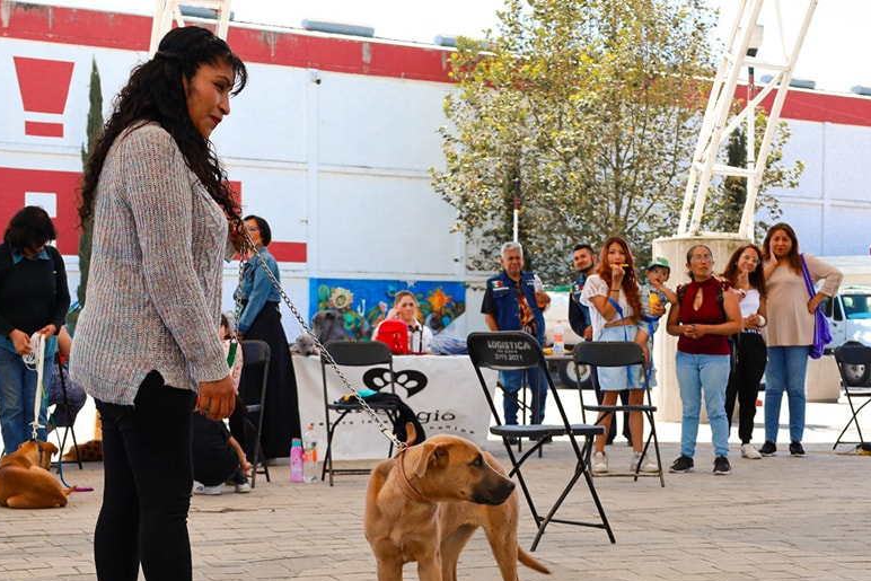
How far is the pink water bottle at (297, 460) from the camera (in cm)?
1017.2
